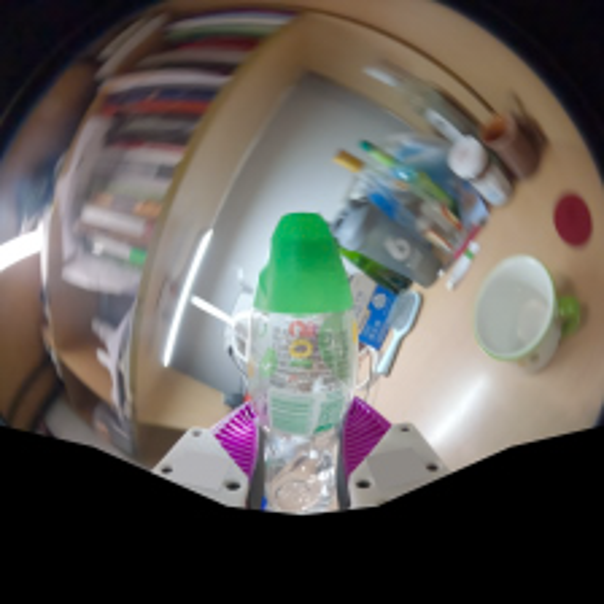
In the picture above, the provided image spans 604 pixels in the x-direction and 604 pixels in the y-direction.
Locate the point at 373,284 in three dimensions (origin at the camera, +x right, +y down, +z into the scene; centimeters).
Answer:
(14.5, -3.4, 46.7)

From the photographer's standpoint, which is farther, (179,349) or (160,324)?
(179,349)

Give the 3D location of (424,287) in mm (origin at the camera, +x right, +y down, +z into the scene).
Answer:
(238, -27, 415)

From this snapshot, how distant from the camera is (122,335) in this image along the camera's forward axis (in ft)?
0.883

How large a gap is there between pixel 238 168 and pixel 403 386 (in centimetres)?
56.8

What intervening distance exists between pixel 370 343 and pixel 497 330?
314 millimetres

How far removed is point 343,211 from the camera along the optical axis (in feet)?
1.213

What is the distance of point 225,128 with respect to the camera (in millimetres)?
274

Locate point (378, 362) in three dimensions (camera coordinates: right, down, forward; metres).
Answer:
(0.153, 0.124, 0.444)

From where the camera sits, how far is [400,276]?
480 mm

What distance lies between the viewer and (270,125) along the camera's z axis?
53.2 cm

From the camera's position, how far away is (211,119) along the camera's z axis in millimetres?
226

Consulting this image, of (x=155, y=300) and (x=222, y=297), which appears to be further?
(x=222, y=297)

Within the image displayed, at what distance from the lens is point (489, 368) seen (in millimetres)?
212

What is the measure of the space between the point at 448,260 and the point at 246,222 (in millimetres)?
526

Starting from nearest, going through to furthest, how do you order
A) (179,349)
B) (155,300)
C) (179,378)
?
(155,300)
(179,378)
(179,349)

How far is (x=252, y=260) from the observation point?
26.60 inches

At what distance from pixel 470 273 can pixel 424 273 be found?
9.3 centimetres

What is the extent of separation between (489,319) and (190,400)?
2.435ft

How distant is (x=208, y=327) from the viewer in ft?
2.424

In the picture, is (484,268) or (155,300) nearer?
(484,268)

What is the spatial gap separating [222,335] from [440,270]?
661 millimetres

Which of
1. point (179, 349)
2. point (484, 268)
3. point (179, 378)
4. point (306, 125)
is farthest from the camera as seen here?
point (179, 349)
